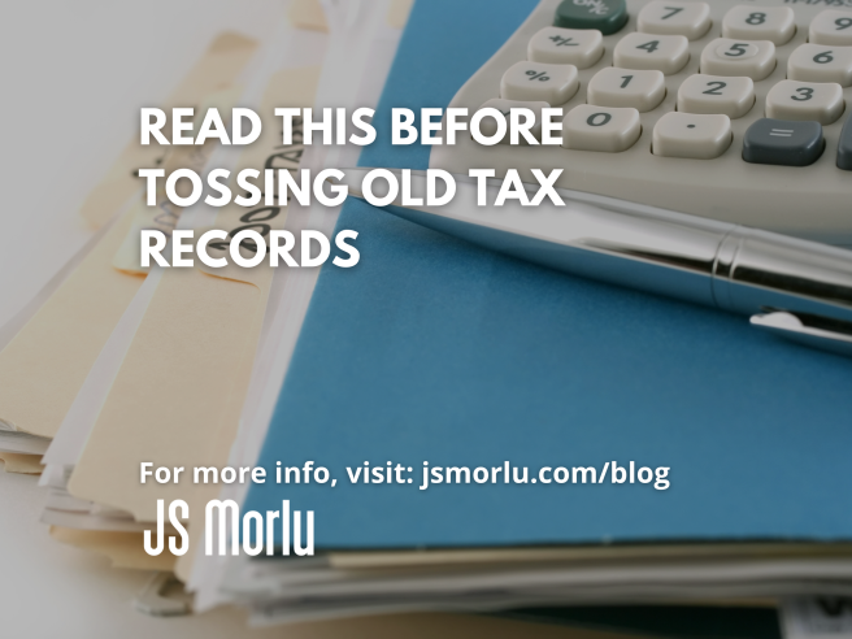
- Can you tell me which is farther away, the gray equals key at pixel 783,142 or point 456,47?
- point 456,47
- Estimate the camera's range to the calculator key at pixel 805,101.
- 21.6 cm
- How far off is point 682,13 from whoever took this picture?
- 24.3 cm
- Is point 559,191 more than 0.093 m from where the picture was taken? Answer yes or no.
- yes
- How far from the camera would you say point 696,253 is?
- 20.2 cm
